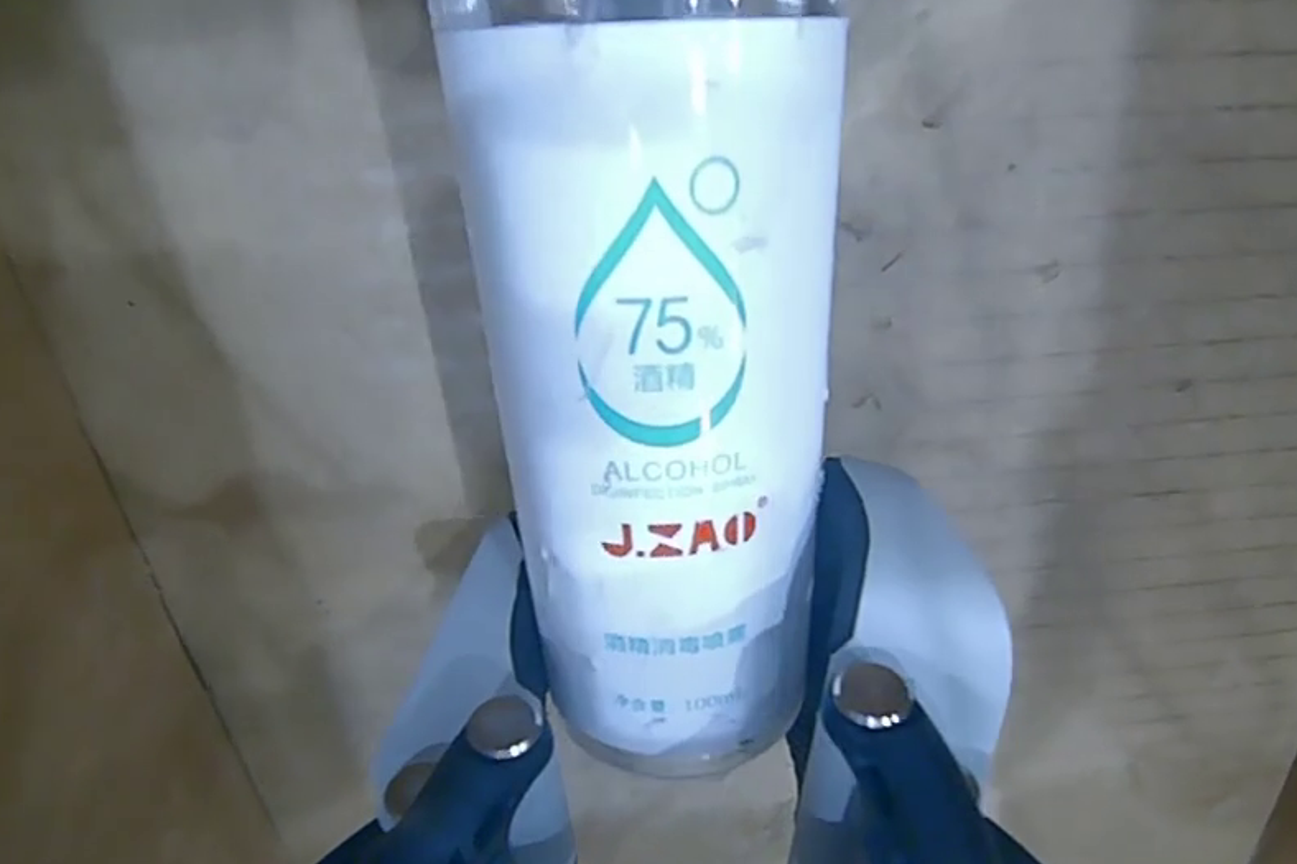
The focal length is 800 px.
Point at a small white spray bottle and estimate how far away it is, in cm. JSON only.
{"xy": [644, 38], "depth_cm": 6.8}
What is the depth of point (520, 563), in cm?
11.3
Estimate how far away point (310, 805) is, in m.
0.174
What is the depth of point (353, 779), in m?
0.171
